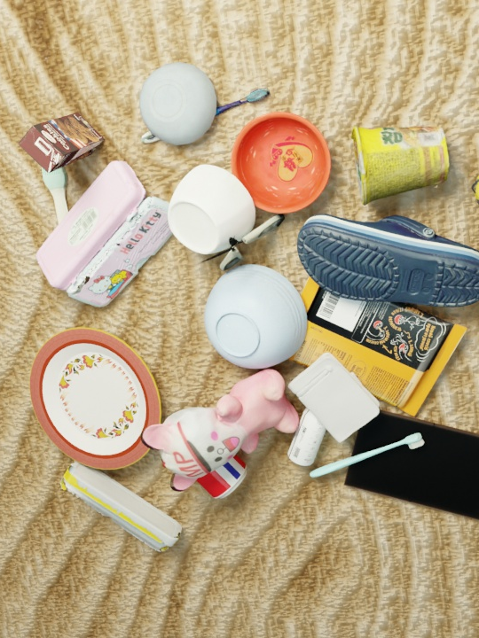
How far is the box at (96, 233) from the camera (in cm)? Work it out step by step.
Opposite edges: (142, 184), (51, 286)
Physical size ~ 19.3 cm
Size in the image = sqrt((142 - 51)**2 + (286 - 184)**2) = 137 px
Focal length ~ 810 px
Distance from the camera = focal length * physical size / size in the image = 810 * 19.3 / 137 = 114.1 cm
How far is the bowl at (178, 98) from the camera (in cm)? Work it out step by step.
Opposite edges: (178, 62), (178, 145)
Physical size ~ 10.9 cm
Size in the image = 145 - 62 = 83 px
Distance from the camera = focal length * physical size / size in the image = 810 * 10.9 / 83 = 106.4 cm
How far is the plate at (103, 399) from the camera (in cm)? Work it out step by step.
Opposite edges: (95, 329), (95, 468)
Physical size ~ 21.3 cm
Size in the image = 468 - 329 = 139 px
Distance from the camera = focal length * physical size / size in the image = 810 * 21.3 / 139 = 124.1 cm
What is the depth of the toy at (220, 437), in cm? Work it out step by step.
Opposite edges: (148, 447), (282, 376)
Physical size ~ 21.4 cm
Size in the image = sqrt((282 - 148)**2 + (447 - 376)**2) = 152 px
Distance from the camera = focal length * physical size / size in the image = 810 * 21.4 / 152 = 114.0 cm
